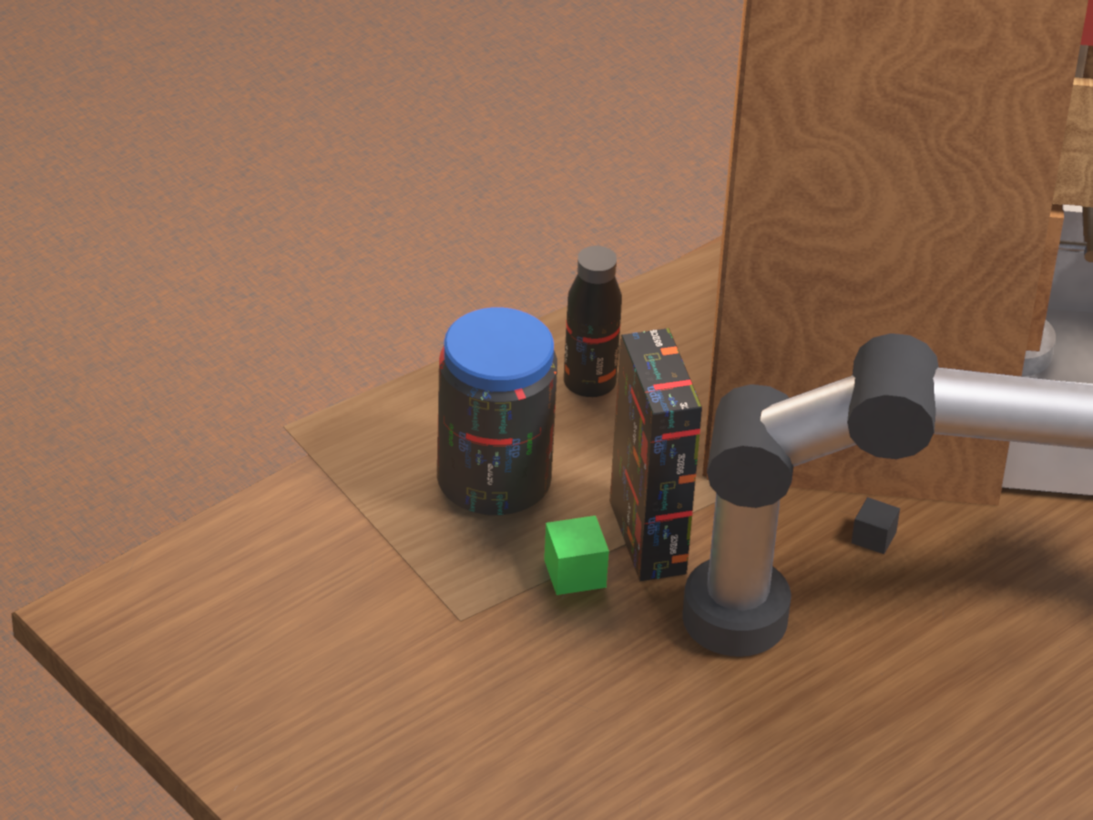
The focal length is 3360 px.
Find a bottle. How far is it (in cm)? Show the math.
Location: (593, 324)
Edges: (567, 320), (620, 323)
Span in the image = sqrt((620 - 567)^2 + (323 - 320)^2) = 53 px
True span: about 4.2 cm
Distance = focal length * true span / span in the image = 3360 * 4.2 / 53 = 266.3 cm
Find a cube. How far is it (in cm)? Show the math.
Location: (875, 526)
Edges: (868, 548), (883, 502)
Span in the image = sqrt((883 - 868)^2 + (548 - 502)^2) = 48 px
True span: about 3.6 cm
Distance = focal length * true span / span in the image = 3360 * 3.6 / 48 = 252.0 cm
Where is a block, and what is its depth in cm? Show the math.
Location: (576, 555)
Edges: (571, 520), (581, 590)
Span in the image = sqrt((581 - 571)^2 + (590 - 520)^2) = 71 px
True span: about 5.2 cm
Distance = focal length * true span / span in the image = 3360 * 5.2 / 71 = 246.1 cm
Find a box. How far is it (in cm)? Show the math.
Location: (655, 454)
Edges: (647, 579), (664, 329)
Span in the image = sqrt((664 - 647)^2 + (579 - 329)^2) = 251 px
True span: about 19.0 cm
Distance = focal length * true span / span in the image = 3360 * 19.0 / 251 = 254.3 cm
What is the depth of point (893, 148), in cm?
235.0
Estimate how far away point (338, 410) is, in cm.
262.2
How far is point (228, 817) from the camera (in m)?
2.31
